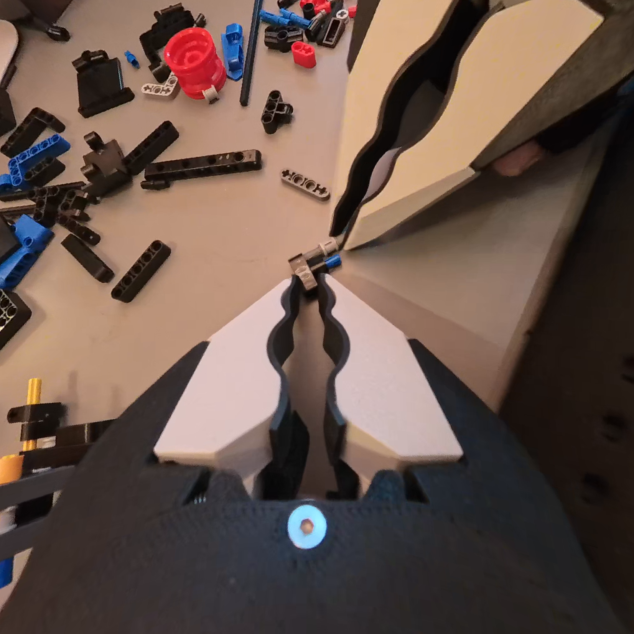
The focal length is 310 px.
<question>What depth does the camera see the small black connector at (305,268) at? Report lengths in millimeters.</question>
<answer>The camera is 152 millimeters from the small black connector at (305,268).</answer>
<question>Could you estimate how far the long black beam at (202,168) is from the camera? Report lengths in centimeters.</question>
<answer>I'd say 17.2 centimeters.</answer>
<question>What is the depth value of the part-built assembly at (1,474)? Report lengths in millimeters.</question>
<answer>Estimated at 106 millimeters.</answer>
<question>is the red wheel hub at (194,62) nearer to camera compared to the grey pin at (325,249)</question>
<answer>nope</answer>
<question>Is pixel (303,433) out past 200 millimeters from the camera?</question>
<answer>nope</answer>
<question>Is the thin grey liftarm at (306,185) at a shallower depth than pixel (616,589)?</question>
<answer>nope</answer>
